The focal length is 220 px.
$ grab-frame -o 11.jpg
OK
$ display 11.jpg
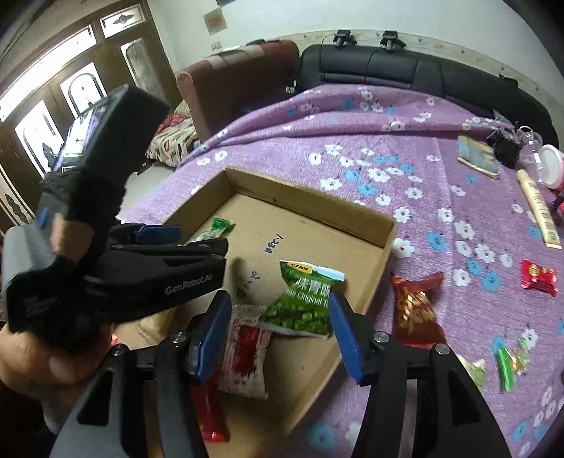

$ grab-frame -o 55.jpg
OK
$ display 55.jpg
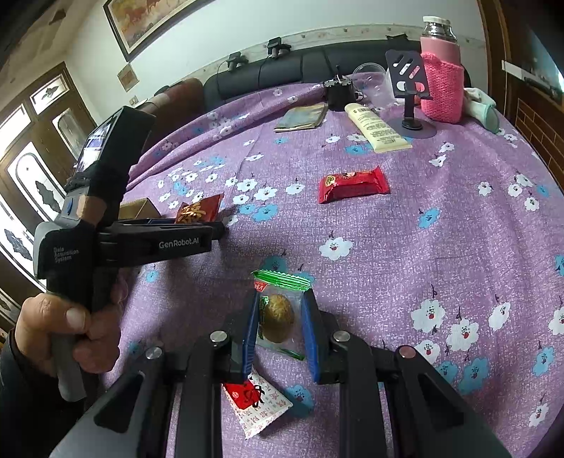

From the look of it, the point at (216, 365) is 63 millimetres from the camera.
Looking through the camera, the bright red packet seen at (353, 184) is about 193 millimetres away.
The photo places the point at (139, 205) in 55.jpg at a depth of 271 millimetres.
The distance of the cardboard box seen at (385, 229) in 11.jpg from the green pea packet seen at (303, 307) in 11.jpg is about 93 millimetres.
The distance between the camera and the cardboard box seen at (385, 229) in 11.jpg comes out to 167 millimetres.
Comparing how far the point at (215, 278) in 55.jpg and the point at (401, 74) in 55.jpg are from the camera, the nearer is the point at (215, 278) in 55.jpg.
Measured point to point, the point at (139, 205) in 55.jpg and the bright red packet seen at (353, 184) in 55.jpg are 285 millimetres apart.
